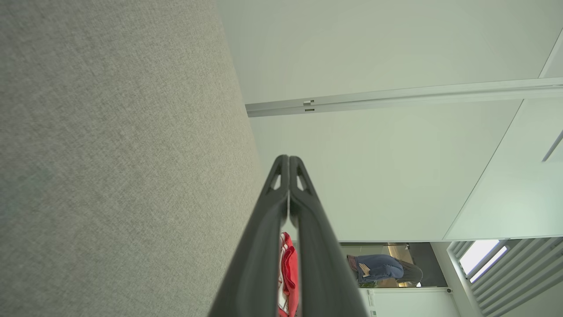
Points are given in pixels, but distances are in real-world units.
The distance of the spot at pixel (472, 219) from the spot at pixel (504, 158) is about 443 millimetres.
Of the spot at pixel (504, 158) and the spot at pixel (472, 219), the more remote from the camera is the spot at pixel (472, 219).
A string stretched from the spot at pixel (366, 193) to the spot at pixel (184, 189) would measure 996 millimetres.
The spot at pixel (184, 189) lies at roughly 201 millimetres from the camera.
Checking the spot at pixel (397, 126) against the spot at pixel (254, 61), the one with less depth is the spot at pixel (254, 61).
